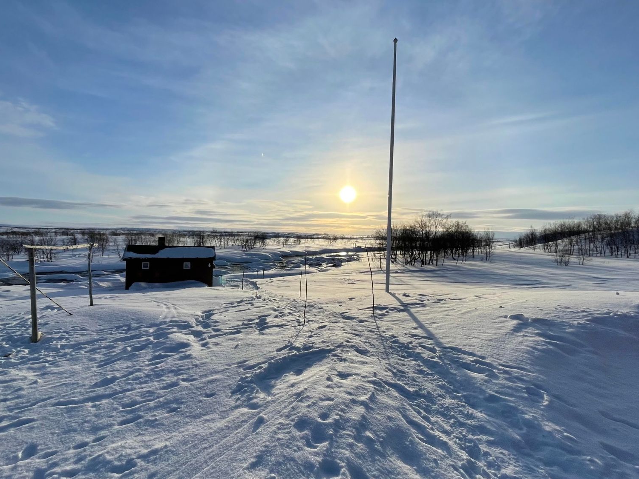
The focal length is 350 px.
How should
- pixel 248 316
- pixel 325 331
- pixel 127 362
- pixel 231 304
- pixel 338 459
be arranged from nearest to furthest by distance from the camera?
pixel 338 459 → pixel 127 362 → pixel 325 331 → pixel 248 316 → pixel 231 304

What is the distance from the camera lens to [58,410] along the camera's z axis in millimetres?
4522

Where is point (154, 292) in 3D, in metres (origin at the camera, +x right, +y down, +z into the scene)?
(-8.36, 2.72, 16.90)

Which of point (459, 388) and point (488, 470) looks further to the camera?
point (459, 388)

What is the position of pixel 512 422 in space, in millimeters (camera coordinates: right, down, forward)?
(2318, 2233, 4484)

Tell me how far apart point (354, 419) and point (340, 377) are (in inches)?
49.4

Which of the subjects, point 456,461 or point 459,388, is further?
point 459,388

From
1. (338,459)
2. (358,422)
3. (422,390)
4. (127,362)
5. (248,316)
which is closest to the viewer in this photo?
(338,459)

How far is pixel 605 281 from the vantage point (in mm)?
20008

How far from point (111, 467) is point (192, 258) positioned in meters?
20.0

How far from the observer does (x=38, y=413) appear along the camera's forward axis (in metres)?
4.45

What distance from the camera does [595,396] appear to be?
17.6 ft

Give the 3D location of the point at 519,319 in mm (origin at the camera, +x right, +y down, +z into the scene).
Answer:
(4424, 1803, 8284)

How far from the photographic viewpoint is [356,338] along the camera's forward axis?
25.2 feet

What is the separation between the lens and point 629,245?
164ft

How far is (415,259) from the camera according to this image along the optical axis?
3536 centimetres

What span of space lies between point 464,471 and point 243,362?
3.93 meters

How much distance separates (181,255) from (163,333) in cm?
1515

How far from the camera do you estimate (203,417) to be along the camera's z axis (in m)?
4.37

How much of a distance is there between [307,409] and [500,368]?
347 cm

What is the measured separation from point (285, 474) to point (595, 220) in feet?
278

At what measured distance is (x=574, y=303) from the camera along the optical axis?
9.42 meters

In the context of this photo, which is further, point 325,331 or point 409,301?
point 409,301
